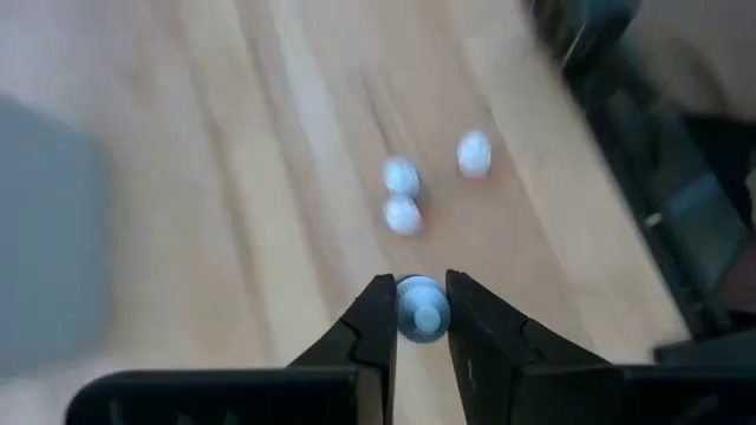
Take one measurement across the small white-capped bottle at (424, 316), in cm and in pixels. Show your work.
Actual size ≈ 1.7 cm
Edges: (424, 276), (424, 342)
Size in the image = 342 − 276 = 66 px
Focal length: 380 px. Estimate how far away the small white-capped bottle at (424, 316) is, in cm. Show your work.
Depth = focal length × actual size ÷ size in the image = 380 × 1.7 ÷ 66 = 9.8 cm
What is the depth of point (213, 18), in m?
0.30
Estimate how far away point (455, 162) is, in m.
0.24
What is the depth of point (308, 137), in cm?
26.1
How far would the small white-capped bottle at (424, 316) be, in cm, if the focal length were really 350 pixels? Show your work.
Depth = focal length × actual size ÷ size in the image = 350 × 1.7 ÷ 66 = 9.0 cm
